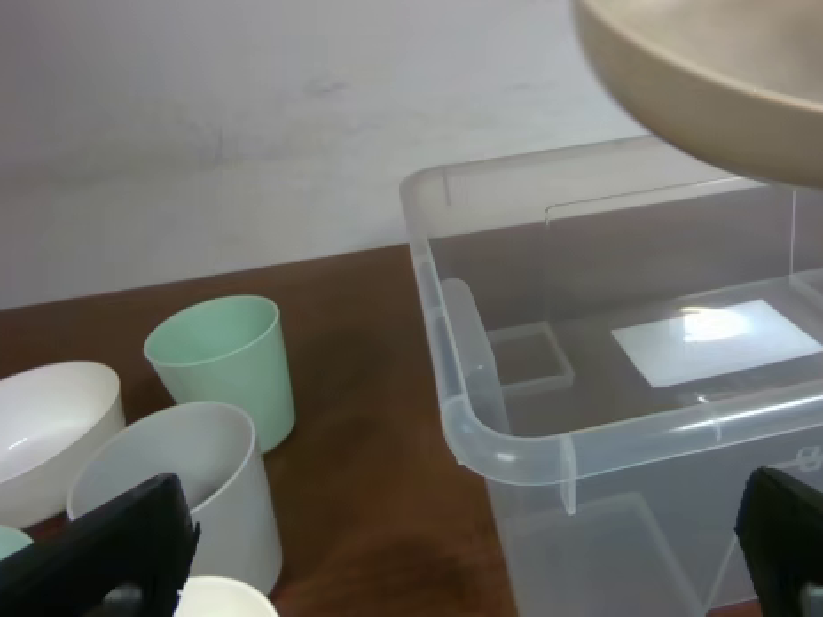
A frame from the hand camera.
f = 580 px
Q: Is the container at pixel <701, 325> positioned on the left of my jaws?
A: No.
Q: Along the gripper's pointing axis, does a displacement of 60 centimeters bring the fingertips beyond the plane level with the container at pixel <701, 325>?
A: Yes.
